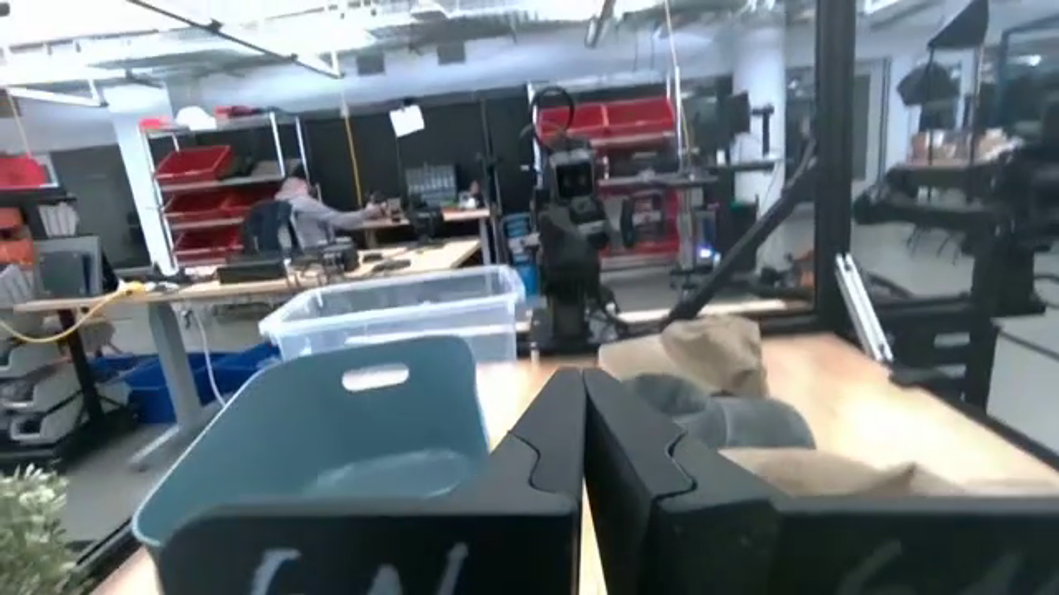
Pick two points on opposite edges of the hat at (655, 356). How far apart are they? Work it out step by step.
True size ≈ 17.8 cm
Endpoints: (599, 356), (761, 356)
Size in the image = 761 − 599 = 162 px
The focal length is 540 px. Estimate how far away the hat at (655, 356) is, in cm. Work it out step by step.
Distance from the camera = focal length × true size ÷ size in the image = 540 × 17.8 ÷ 162 = 59.3 cm
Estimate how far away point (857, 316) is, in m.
0.681
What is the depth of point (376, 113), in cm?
435.2
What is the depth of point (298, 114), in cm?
436.3
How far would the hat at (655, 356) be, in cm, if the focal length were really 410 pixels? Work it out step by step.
Distance from the camera = focal length × true size ÷ size in the image = 410 × 17.8 ÷ 162 = 45.0 cm
